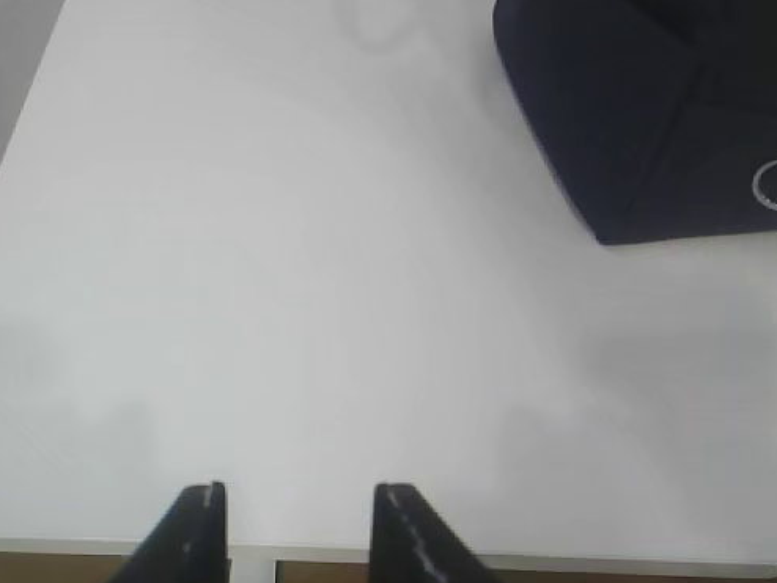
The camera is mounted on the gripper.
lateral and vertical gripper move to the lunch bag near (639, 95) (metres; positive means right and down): +0.167, -0.046
